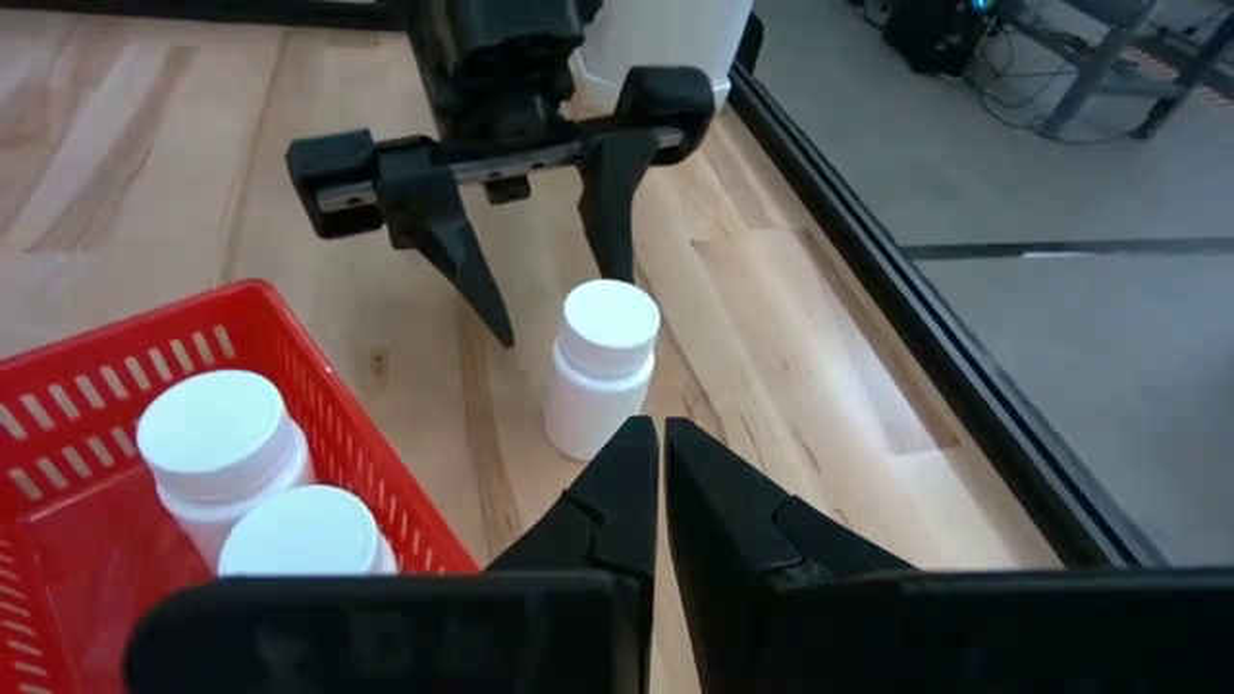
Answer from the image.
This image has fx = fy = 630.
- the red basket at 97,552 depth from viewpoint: 21.0 cm
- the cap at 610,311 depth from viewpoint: 22.9 cm
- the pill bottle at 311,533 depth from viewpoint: 15.4 cm
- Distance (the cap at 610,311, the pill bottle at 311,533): 12.0 cm
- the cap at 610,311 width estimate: 3.3 cm
